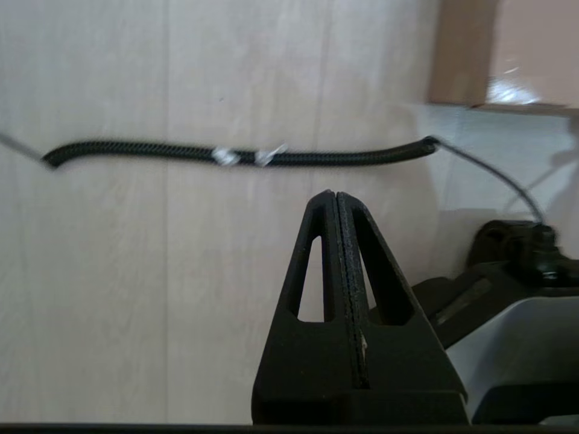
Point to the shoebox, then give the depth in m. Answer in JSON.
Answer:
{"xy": [566, 53], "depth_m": 0.367}

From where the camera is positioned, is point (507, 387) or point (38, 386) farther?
point (38, 386)

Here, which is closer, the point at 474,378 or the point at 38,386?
the point at 474,378

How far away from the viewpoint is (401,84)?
0.54 m

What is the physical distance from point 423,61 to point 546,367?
1.295 feet

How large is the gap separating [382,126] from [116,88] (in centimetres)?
36.5

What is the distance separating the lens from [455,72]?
45.7 cm

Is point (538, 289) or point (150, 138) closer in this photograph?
point (538, 289)

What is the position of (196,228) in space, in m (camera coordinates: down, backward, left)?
(0.018, -0.591, 0.139)

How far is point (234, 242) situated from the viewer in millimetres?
599

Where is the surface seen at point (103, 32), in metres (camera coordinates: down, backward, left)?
(-0.237, -0.512, 0.238)

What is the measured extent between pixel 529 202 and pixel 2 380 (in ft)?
2.91

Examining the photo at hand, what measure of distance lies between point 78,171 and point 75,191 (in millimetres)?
31

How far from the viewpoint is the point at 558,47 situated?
1.198 feet

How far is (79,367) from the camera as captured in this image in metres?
0.65

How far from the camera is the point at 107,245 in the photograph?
596 millimetres

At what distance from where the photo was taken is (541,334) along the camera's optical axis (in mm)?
356

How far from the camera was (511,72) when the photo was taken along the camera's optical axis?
1.216ft
